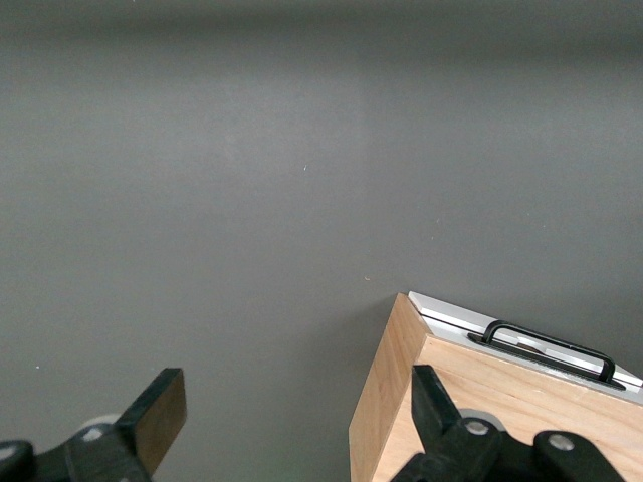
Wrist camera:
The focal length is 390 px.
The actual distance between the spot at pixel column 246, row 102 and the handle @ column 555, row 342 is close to 55.6 cm.
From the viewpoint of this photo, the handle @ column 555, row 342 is 48.1 cm away.
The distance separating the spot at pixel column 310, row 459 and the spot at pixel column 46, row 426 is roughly 47.7 cm.
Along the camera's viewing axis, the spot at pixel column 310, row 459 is 68.1 cm out.
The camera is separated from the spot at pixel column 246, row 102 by 61.8 cm.
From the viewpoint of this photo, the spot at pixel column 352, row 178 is 62.5 cm away.
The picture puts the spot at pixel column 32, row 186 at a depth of 64.4 cm.
